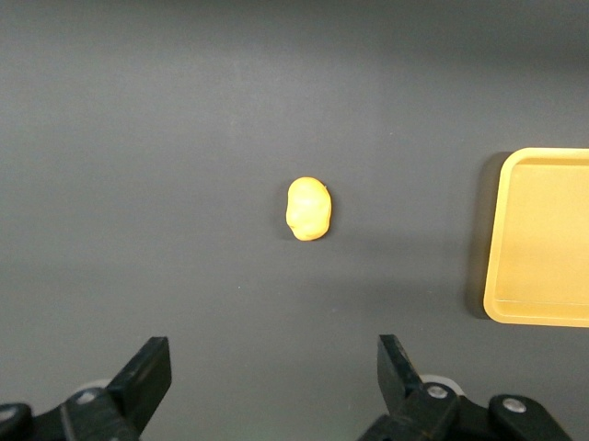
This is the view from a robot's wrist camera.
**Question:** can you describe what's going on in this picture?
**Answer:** a small, lumpy yellow object sits near the middle of a plain grey surface. a yellow tray is partly in view on the right, and two black gripper fingers reach in from the bottom edge.

**Question:** What's the range from the camera to the tray at pixel <542, 238>? Tell me briefly.
**Answer:** 52.5 cm or so.

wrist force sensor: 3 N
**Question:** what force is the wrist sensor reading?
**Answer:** 3 N

**Question:** what is distance of pixel <363, 247> to the camera
Tell me briefly.
**Answer:** 55.6 cm or so.

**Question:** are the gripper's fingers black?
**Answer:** yes, they're black

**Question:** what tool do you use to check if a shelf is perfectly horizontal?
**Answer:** a spirit level

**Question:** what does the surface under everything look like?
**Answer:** a plain, smooth grey surface

**Question:** Based on this photo, what's the distance between pixel <462, 282> and pixel <278, 147>? Answer in a sentence.
**Answer:** That's roughly 35.3 cm.

